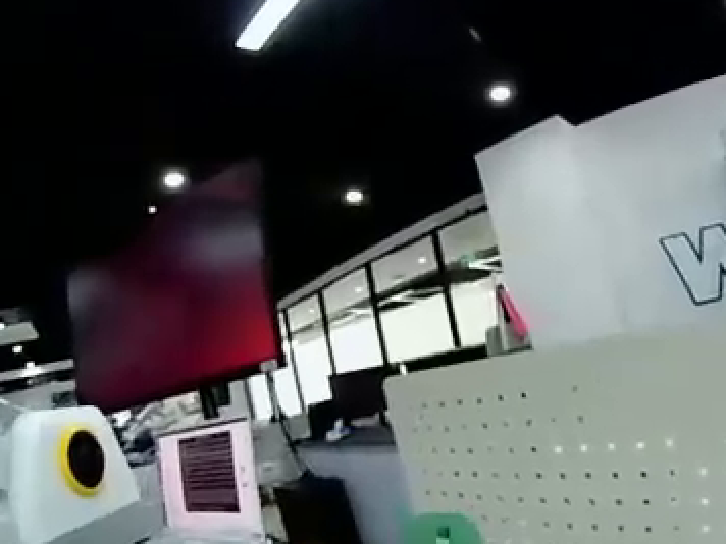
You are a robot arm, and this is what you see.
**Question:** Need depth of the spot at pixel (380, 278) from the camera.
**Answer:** 489.3 centimetres

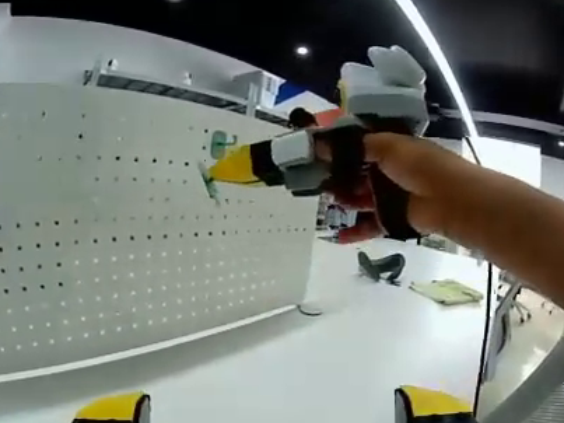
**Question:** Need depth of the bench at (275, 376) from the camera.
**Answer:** 37.0 centimetres

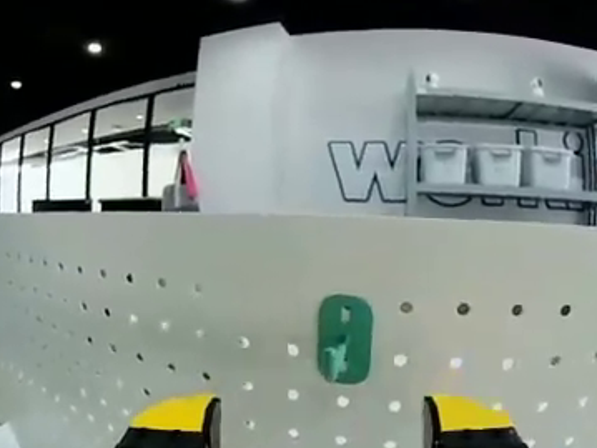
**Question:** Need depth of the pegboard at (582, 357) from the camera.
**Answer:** 11.9 centimetres

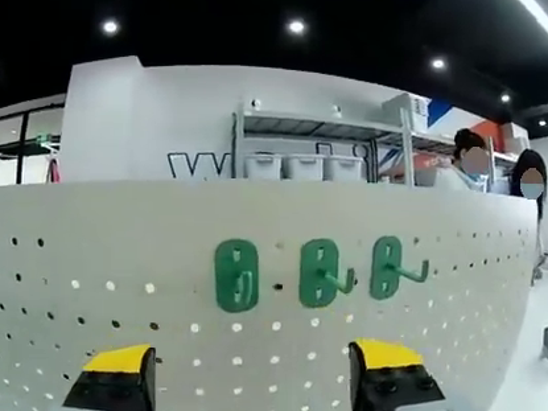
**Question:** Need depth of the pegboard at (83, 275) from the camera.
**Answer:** 13.8 centimetres

